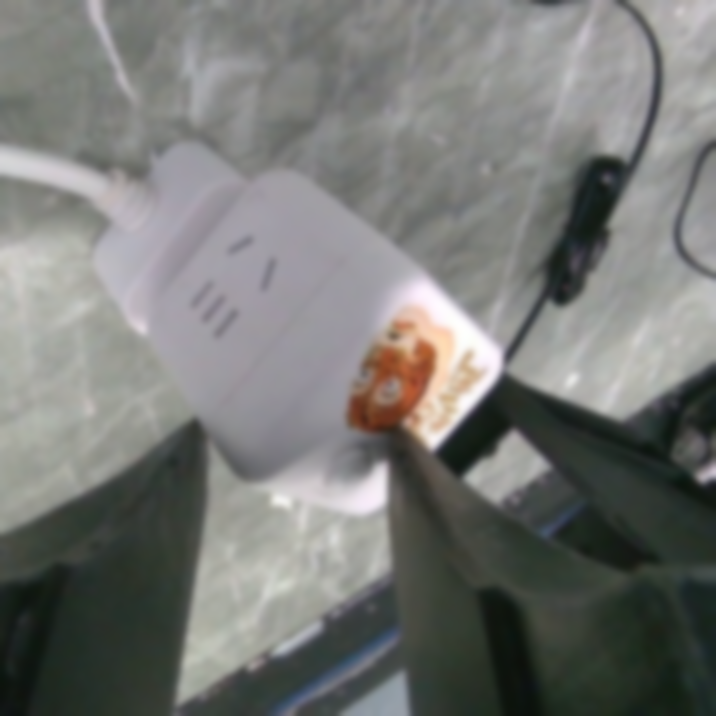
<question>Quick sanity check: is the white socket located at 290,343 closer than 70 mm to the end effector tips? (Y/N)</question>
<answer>Y</answer>
